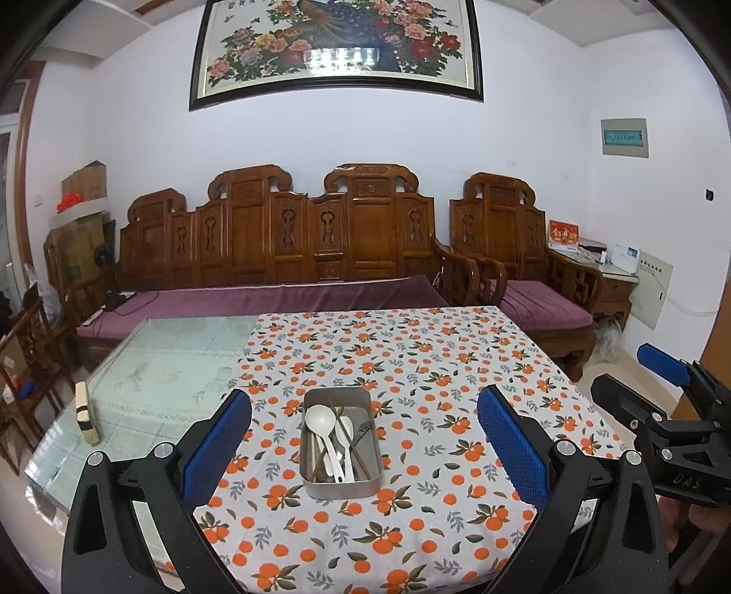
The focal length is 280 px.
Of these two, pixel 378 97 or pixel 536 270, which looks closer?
pixel 378 97

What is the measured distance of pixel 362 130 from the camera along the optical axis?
1343mm

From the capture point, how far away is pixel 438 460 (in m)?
0.418

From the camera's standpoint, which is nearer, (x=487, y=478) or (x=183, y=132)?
(x=487, y=478)

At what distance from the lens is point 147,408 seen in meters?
0.480

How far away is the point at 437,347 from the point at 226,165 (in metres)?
1.524

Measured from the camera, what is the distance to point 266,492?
1.160 feet

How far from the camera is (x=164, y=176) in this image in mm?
1318

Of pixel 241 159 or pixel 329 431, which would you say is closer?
pixel 329 431

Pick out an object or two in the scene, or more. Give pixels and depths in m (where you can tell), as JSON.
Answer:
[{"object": "rectangular metal tin", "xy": [341, 485], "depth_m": 0.334}, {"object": "glass tabletop", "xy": [156, 366]}, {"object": "orange-print cloth", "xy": [411, 366], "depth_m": 0.663}]

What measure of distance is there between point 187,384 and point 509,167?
193.9cm

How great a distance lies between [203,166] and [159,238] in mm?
542

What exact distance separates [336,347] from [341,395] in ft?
0.753

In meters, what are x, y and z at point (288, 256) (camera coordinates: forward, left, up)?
(1.493, 0.425, 0.302)

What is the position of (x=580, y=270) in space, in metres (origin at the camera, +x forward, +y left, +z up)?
(1.232, -1.211, 0.229)

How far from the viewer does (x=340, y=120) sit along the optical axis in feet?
4.303

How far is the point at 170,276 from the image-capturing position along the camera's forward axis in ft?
4.800

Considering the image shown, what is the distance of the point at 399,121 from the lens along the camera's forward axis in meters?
1.328
